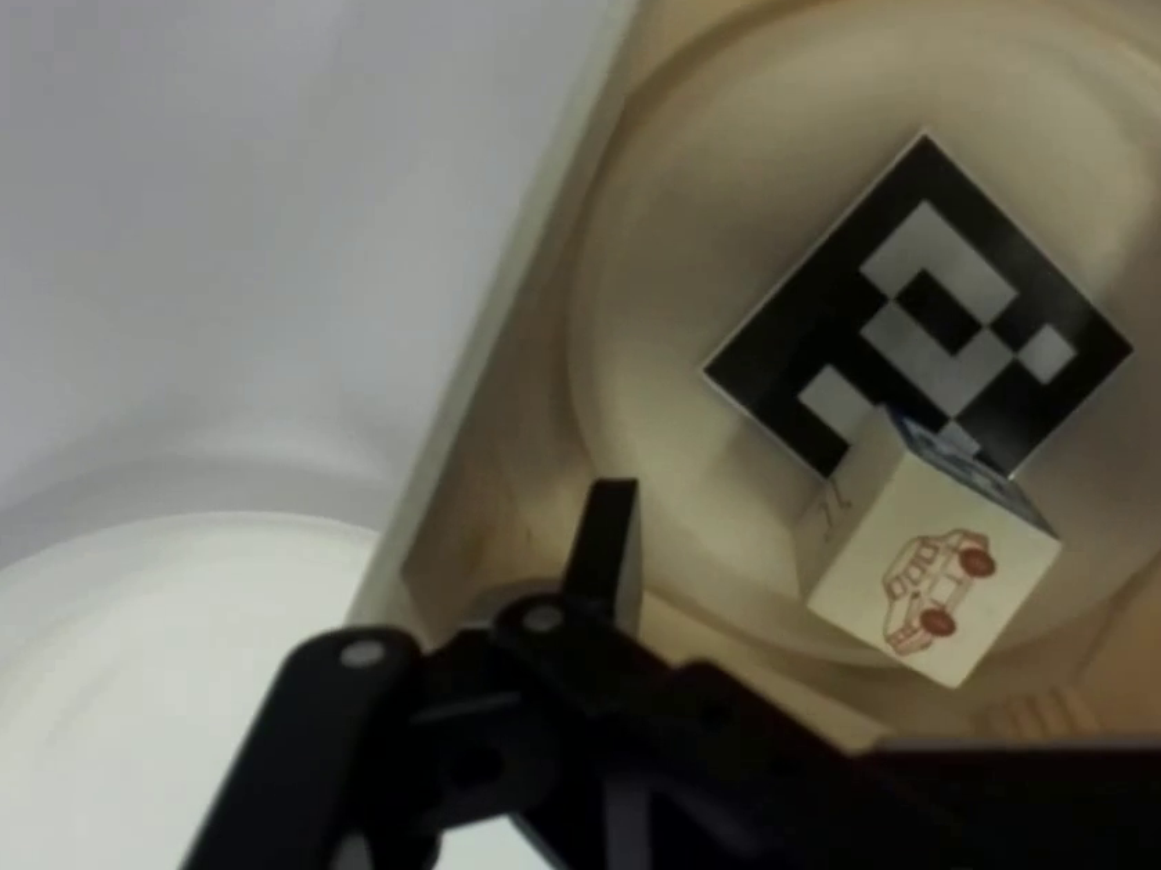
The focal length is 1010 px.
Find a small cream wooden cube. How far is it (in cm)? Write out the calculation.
Position in the image: (925, 578)
Opposite edges: (823, 493), (1017, 610)
Apparent size = sqrt((1017 - 823)^2 + (610 - 493)^2) = 227 px
Real size: about 3.6 cm
Depth = focal length * real size / apparent size = 1010 * 3.6 / 227 = 16.0 cm
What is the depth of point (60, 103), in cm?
15.9
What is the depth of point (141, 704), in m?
0.19
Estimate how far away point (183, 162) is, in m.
0.16
